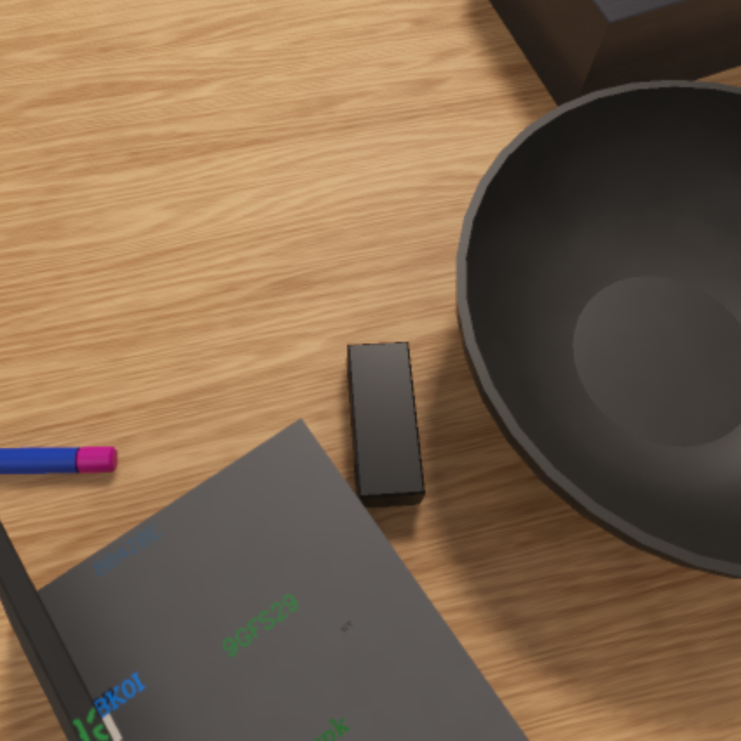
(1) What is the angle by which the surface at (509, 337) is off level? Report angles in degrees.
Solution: 40
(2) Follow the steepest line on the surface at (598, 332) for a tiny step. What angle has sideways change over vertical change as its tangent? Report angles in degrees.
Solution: 90
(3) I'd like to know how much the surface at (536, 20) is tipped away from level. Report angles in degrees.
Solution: 90
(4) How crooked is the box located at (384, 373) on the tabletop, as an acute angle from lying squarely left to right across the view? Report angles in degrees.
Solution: 85
